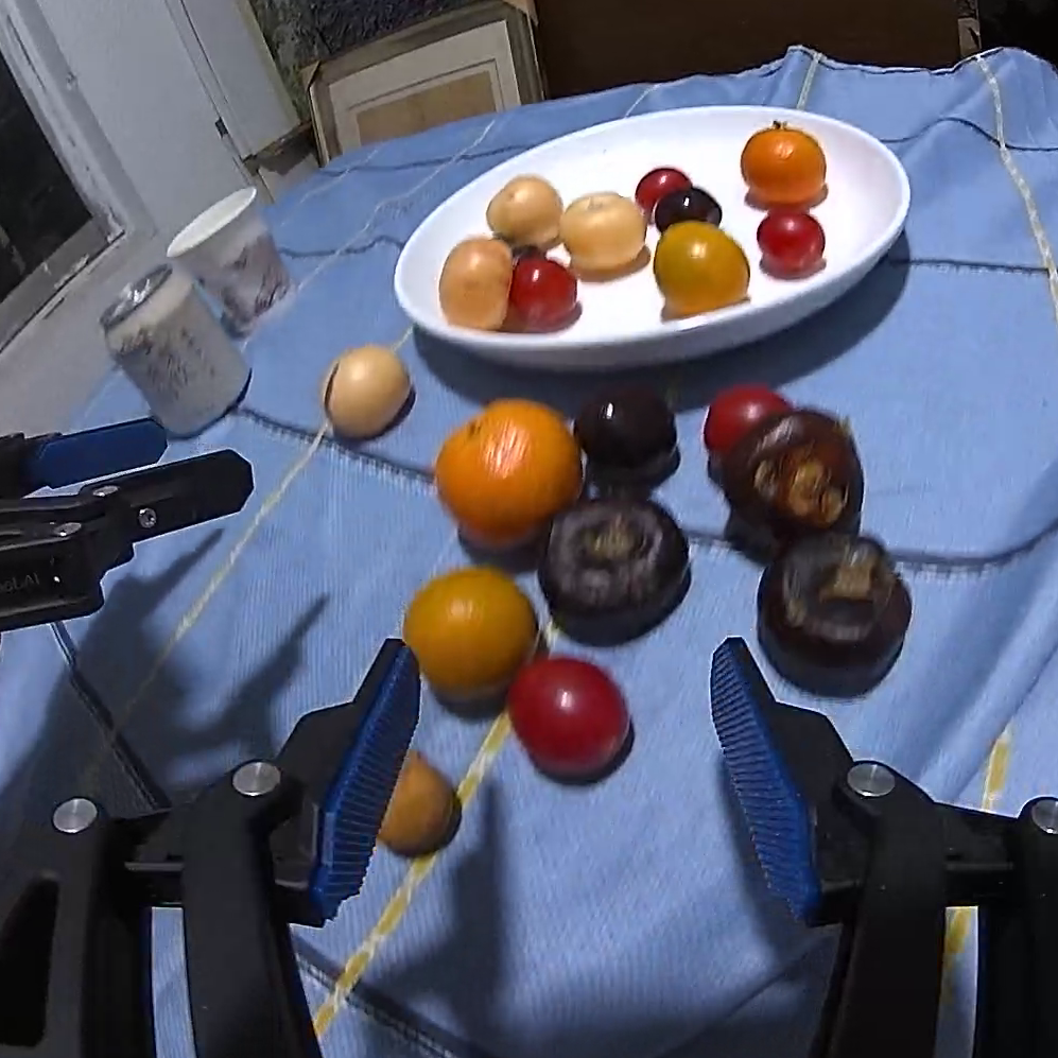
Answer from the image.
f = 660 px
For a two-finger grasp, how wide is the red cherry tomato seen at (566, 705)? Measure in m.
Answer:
0.027
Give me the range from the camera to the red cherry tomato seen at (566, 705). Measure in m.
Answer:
0.148
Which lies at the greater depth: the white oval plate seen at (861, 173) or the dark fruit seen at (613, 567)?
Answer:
white oval plate
